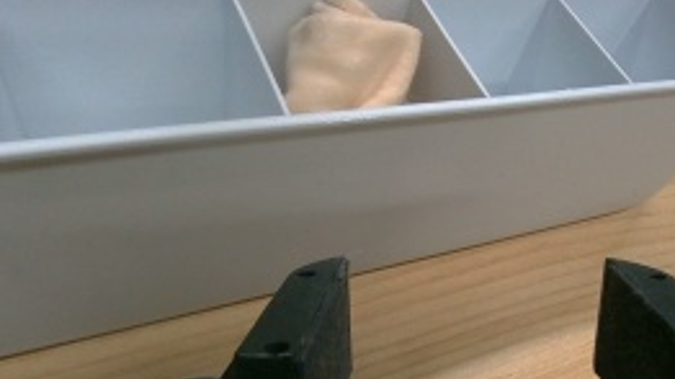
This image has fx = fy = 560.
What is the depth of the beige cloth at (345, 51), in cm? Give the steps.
Physical size: about 4.0 cm
Opposite edges: (289, 51), (418, 51)
Size in the image = 418 - 289 = 129 px
Depth = focal length * physical size / size in the image = 560 * 4.0 / 129 = 17.4 cm
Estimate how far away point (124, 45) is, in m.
0.160
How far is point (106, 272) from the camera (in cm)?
12.4
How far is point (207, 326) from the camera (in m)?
0.161
